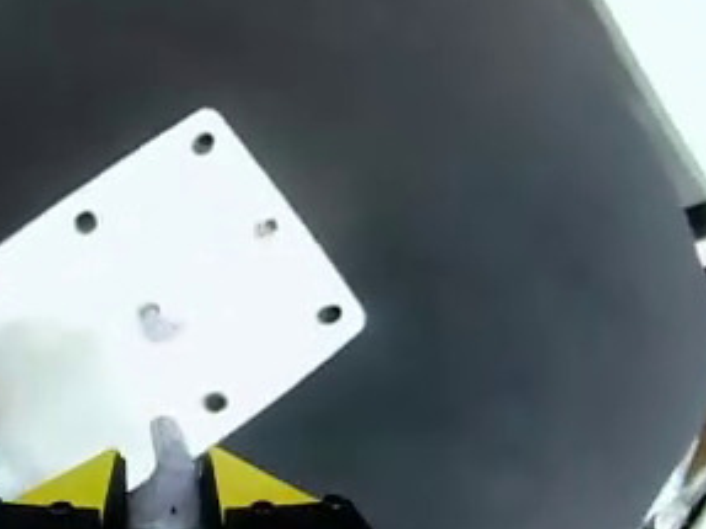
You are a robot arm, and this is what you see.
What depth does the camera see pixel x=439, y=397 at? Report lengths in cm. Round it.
32 cm, roughly.
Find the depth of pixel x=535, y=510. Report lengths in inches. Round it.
It's roughly 13 in from the lens.
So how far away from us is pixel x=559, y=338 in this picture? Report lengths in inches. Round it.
I'd say 14 in.
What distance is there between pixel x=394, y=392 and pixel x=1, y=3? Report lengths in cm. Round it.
~36 cm
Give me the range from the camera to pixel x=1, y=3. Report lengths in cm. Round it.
Looks like 25 cm.
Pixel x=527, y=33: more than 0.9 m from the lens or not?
No.
